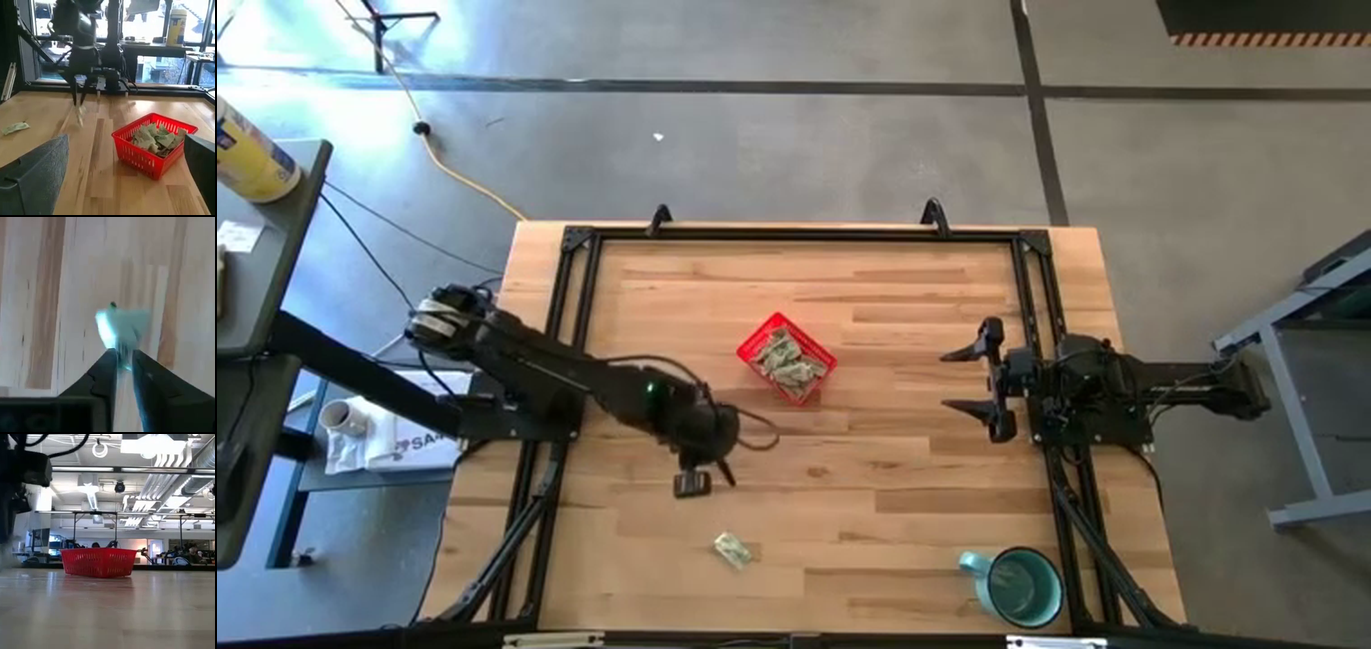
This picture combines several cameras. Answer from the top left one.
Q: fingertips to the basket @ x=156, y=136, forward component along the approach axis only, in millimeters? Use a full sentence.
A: In the gripper's forward direction, the gap from the tips to the basket @ x=156, y=136 measures 239mm.
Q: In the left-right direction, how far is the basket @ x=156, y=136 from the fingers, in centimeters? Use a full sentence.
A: Lining my fingers up with the basket @ x=156, y=136 takes a sideways move of 7.8cm to the right.
